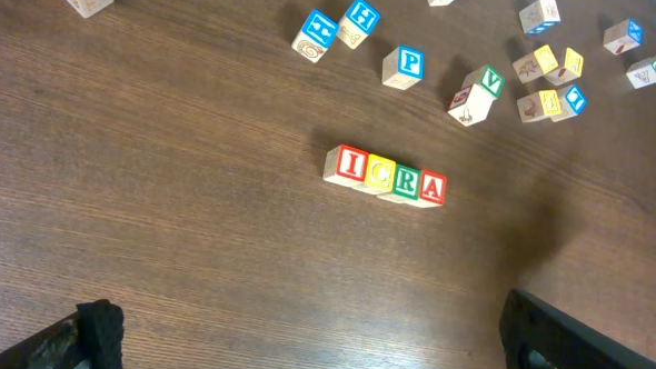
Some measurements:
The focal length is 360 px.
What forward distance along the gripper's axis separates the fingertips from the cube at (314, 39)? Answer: about 291 millimetres
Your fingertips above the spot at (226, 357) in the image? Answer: yes
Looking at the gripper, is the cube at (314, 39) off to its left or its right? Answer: right
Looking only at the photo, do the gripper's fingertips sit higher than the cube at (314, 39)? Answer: no
